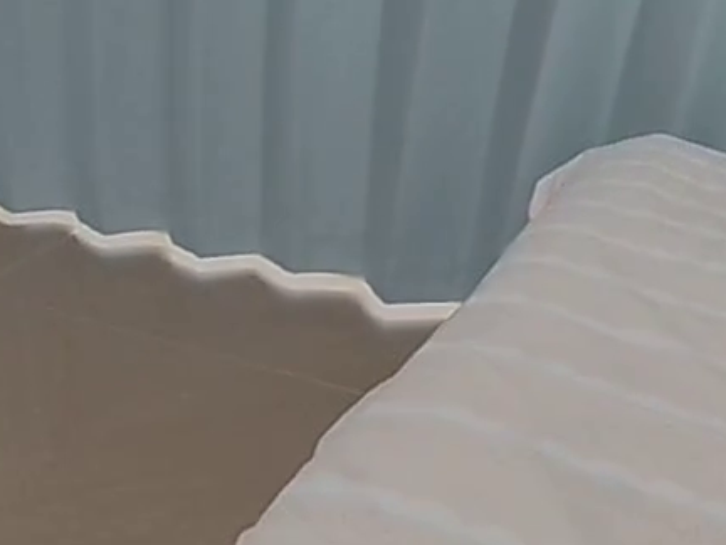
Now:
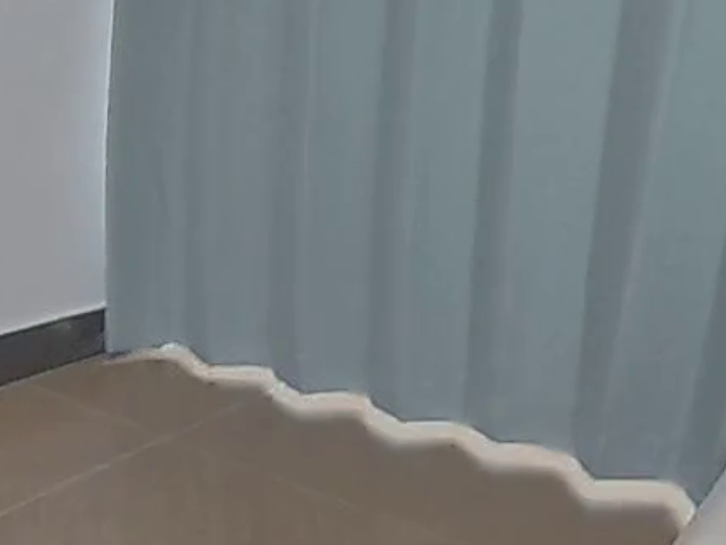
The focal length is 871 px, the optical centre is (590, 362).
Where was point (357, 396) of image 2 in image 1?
[157, 234]
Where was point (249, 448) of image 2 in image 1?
[56, 290]
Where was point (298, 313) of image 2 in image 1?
[96, 160]
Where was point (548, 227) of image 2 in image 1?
[334, 63]
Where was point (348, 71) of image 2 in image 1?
out of view
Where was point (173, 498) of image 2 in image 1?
out of view
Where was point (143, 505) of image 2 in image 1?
out of view
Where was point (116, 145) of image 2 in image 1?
out of view
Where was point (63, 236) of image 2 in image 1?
out of view
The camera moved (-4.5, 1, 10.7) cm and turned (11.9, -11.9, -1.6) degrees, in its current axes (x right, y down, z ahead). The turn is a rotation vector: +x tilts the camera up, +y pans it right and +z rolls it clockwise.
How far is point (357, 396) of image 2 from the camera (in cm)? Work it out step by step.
Match in image 1: (157, 234)
Lens distortion: too large to triangulate
Depth by eye: about 147.8 cm
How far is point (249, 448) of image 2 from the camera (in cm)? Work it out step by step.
Match in image 1: (56, 290)
Lens distortion: too large to triangulate
Depth by eye: about 130.5 cm
